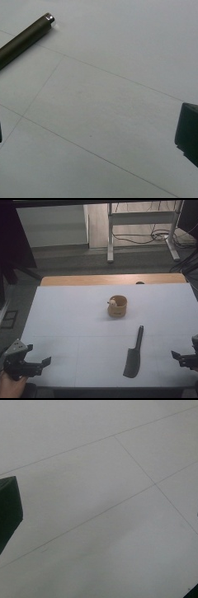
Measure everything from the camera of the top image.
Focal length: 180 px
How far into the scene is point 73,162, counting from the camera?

Close to 167 millimeters.

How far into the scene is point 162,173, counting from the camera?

Close to 172 millimeters.

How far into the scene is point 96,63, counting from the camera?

Close to 221 millimeters.

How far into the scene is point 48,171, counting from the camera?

Close to 161 millimeters.

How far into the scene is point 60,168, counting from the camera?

Close to 163 millimeters.

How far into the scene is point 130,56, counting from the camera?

Close to 230 millimeters.

